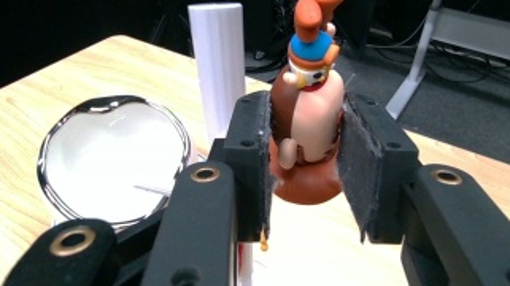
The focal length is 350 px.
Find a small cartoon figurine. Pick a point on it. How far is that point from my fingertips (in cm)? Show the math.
Where the fingertips would meet: at (304, 129), depth ~ 11.2 cm
Small cartoon figurine: at (307, 89), depth ~ 9.3 cm
Forward = object depth - fingertip depth = 9.3 - 11.2 = -1.9 cm
Right of the fingertips ~ -0.1 cm
Down from the fingertips ~ -1.2 cm
Straight-line distance = sqrt(forward**2 + right**2 + down**2) = sqrt((-1.9)**2 + (-0.1)**2 + (-1.2)**2) = 2.2 cm
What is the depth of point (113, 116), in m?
0.311
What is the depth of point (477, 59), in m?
1.839
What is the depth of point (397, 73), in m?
1.759
